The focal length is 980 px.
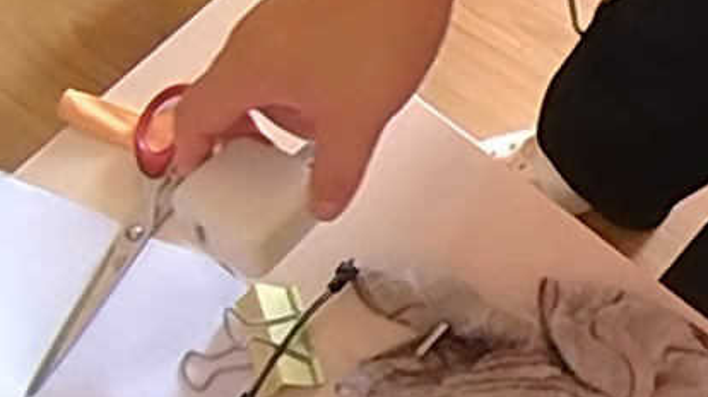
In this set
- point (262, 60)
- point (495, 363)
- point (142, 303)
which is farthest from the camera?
point (142, 303)

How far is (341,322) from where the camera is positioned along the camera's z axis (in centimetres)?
46.0

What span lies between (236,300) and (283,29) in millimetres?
142

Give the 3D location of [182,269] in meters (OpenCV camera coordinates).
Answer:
(-0.084, 0.035, 0.473)

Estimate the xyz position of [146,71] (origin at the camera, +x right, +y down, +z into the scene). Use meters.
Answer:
(-0.112, -0.069, 0.525)

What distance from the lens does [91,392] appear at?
44.5 centimetres

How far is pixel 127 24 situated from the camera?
1097 mm

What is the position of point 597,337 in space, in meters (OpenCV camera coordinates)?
(0.106, 0.061, 0.440)

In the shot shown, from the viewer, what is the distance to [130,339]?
457mm

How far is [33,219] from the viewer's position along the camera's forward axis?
479mm

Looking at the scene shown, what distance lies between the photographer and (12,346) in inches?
17.84

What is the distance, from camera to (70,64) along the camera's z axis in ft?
3.506

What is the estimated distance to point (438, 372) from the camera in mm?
455

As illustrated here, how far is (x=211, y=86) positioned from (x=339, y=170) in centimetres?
6.1

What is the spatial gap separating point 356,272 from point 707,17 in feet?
1.223

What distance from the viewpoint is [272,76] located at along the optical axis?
37.3cm

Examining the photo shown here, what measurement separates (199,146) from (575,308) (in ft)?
0.616

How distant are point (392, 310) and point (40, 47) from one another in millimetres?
730

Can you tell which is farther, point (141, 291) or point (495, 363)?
point (141, 291)

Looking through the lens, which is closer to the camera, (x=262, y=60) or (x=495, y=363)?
(x=262, y=60)

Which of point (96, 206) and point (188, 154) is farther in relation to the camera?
point (96, 206)

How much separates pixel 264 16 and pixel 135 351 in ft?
0.567

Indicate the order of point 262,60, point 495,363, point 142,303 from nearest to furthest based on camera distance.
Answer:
point 262,60 → point 495,363 → point 142,303
